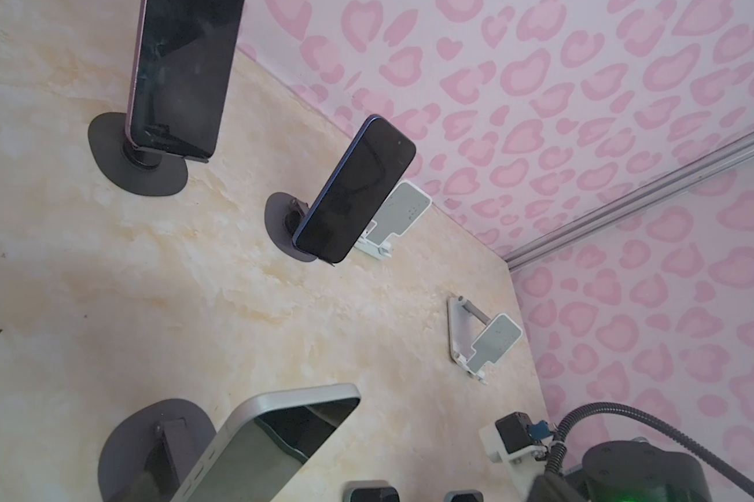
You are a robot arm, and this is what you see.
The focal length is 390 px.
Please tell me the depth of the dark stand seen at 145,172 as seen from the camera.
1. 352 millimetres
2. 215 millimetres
1.

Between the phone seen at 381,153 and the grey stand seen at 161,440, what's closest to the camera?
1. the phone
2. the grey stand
2.

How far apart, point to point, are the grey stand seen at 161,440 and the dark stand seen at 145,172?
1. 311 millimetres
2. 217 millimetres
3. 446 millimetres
2.

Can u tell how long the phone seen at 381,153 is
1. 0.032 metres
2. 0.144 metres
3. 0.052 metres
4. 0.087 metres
2.

